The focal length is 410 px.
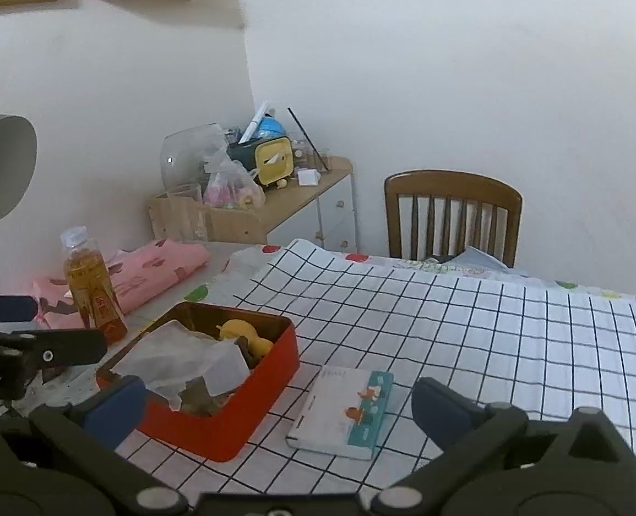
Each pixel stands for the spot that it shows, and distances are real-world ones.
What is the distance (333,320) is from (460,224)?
0.804 meters

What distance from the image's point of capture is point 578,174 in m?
1.077

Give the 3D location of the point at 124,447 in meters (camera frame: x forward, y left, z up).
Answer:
(0.380, 0.209, -0.207)

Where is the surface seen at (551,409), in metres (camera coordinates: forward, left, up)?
(0.375, -0.259, -0.159)

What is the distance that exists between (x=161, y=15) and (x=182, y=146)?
42.7cm

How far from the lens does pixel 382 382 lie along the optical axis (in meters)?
0.432

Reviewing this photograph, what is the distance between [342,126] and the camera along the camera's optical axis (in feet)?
4.417

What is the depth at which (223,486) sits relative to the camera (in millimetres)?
337

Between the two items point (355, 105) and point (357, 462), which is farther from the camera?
point (355, 105)

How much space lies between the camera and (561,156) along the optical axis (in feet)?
3.549

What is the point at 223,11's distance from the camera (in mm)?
1205

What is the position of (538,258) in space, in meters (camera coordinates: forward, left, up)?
(1.234, -0.739, 0.009)

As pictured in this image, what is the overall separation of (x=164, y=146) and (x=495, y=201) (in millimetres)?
903

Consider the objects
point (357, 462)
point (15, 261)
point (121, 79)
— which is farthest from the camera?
point (121, 79)

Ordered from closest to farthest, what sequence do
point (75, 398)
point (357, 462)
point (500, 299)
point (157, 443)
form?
1. point (357, 462)
2. point (157, 443)
3. point (75, 398)
4. point (500, 299)

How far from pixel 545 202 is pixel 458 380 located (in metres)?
0.965

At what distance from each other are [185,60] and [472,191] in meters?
0.929

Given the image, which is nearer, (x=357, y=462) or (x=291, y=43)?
(x=357, y=462)

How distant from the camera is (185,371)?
16.36 inches

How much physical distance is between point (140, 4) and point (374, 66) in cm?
73.1

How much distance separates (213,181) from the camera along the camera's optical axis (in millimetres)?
956

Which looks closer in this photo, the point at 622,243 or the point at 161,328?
the point at 161,328

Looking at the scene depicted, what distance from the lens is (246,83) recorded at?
4.487 ft
